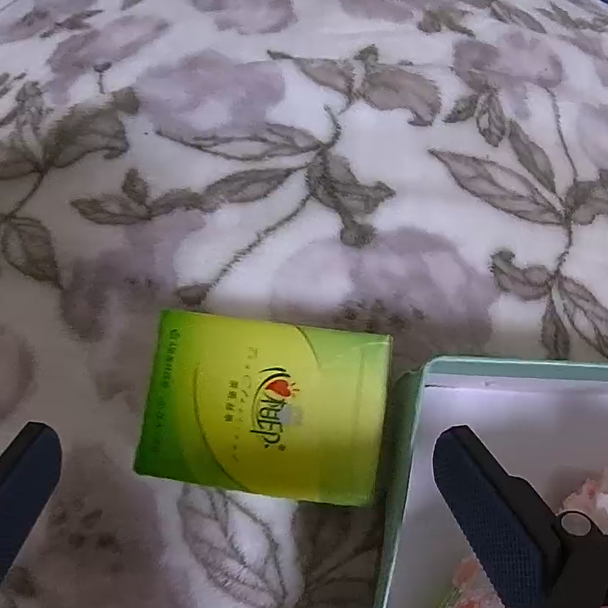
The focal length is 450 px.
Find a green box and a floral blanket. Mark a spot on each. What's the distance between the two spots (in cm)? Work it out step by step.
Green box: pixel (265, 409), depth ≈ 11.1 cm
Floral blanket: pixel (309, 160), depth ≈ 16.3 cm
Gap across the image ≈ 8.2 cm
Depth gap = 16.3 − 11.1 = 5.2 cm
Distance = √(gap across the image² + depth gap²) = √(8.2² + 5.2²) = 9.7 cm
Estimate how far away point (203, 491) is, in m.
0.13
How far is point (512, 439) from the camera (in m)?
0.12
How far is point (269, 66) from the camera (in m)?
0.17
